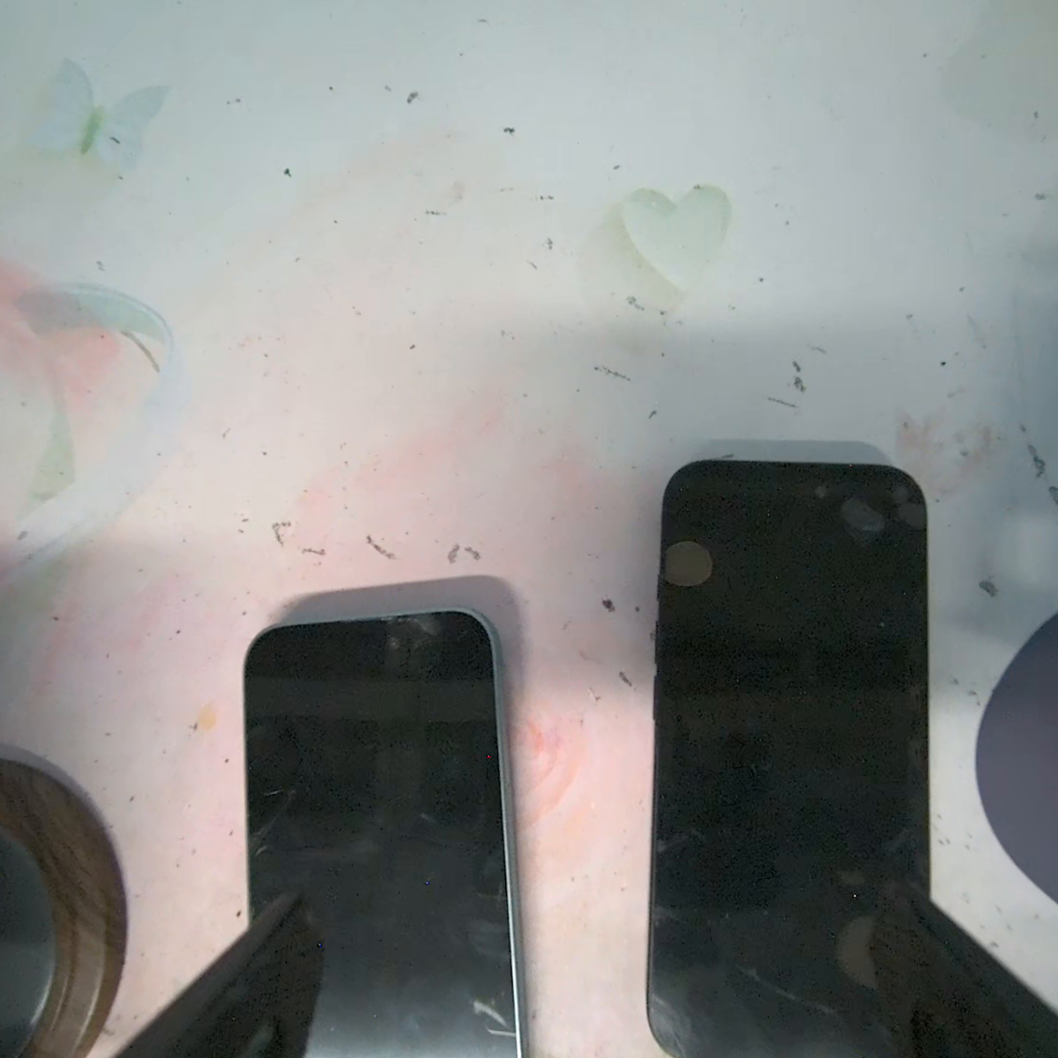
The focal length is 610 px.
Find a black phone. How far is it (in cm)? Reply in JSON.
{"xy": [793, 628], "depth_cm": 16.8}
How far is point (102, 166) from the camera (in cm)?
20.2
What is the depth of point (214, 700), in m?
0.180
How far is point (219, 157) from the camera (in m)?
0.201
